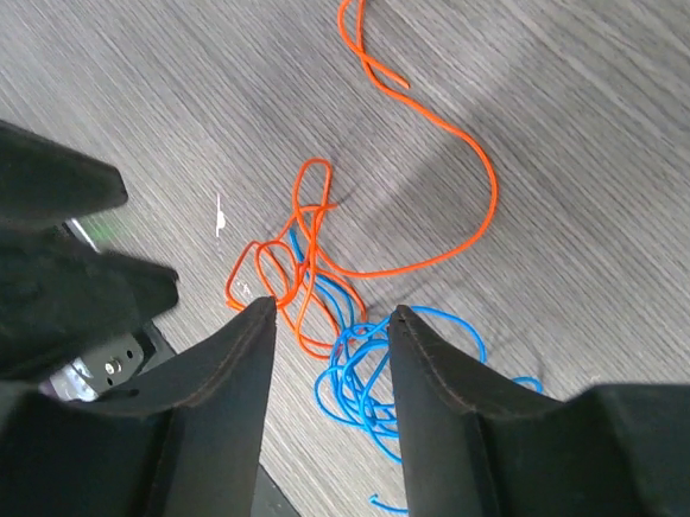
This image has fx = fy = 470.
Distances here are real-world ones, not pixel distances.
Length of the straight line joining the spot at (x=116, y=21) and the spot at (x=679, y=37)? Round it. 25 centimetres
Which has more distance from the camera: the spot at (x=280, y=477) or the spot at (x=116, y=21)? The spot at (x=280, y=477)
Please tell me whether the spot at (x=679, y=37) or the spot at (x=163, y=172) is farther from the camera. The spot at (x=163, y=172)
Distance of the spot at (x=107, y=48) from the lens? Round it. 25 centimetres
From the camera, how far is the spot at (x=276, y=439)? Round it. 27 centimetres
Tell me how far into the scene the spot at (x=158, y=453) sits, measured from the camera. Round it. 5 centimetres
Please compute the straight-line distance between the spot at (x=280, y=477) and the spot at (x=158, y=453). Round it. 25 centimetres
